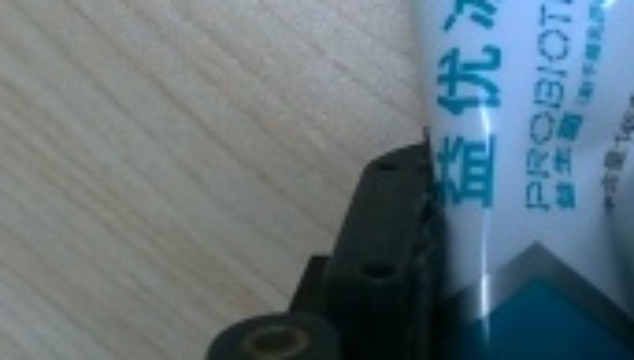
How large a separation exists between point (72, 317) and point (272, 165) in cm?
3.4

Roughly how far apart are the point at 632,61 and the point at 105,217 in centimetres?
7.4

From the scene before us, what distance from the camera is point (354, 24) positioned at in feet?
0.371

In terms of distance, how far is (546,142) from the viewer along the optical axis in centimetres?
7.9

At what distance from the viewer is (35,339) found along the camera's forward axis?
11.9 cm

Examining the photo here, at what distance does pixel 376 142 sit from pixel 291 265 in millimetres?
20

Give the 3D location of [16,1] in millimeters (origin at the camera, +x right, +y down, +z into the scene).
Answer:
(-40, -25, 121)

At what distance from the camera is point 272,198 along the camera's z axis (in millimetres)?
114

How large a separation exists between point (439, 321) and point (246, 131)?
46 mm

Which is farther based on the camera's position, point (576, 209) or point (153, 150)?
point (153, 150)

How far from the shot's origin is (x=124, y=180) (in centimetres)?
11.8

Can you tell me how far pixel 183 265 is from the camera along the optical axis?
116 millimetres

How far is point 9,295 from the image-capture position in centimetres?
12.0

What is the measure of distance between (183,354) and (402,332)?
5.4 cm

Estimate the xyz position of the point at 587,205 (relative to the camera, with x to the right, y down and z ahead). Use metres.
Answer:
(0.027, 0.003, 0.079)

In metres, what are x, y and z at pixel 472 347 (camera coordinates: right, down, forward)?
(0.015, 0.016, 0.078)

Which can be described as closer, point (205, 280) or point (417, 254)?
point (417, 254)

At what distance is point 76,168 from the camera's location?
119mm

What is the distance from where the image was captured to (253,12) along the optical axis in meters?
0.116

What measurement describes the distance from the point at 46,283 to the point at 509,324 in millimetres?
68
